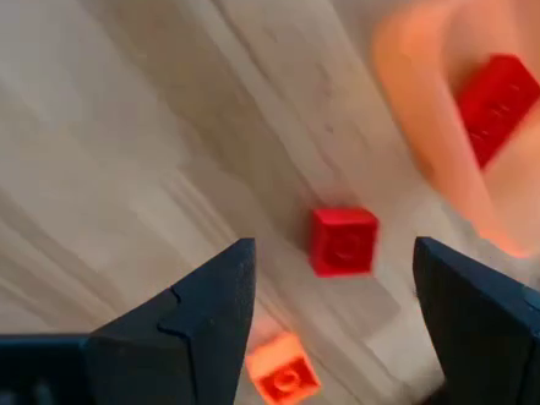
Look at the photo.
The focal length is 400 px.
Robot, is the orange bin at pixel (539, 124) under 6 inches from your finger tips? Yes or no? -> No
